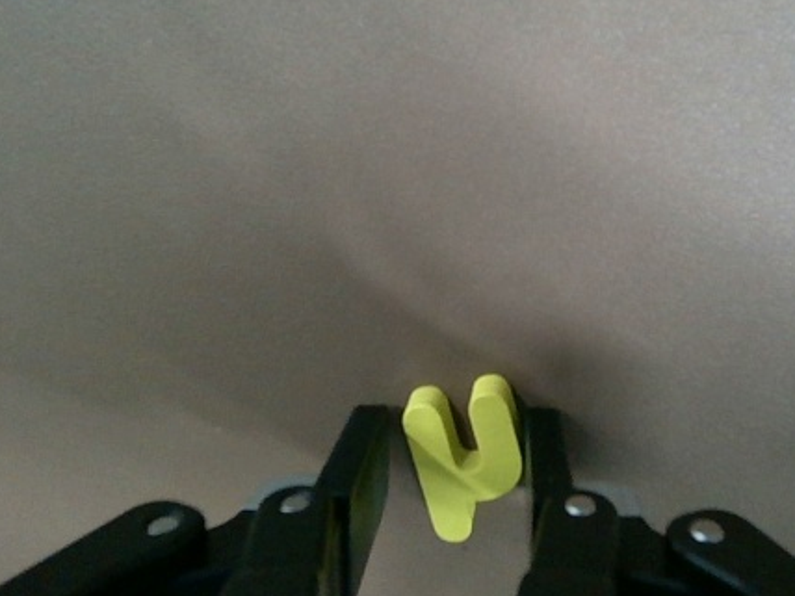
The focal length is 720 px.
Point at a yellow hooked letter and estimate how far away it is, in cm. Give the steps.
Pixel: (457, 453)
Opposite edges: (417, 471), (519, 441)
Span in pixels = sqrt((519 - 417)**2 + (471 - 441)**2) = 106 px
Physical span ~ 2.3 cm
Depth = focal length * physical span / span in pixels = 720 * 2.3 / 106 = 15.6 cm
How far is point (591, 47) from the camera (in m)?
0.137
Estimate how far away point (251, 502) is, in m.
0.165
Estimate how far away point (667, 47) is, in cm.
13.6
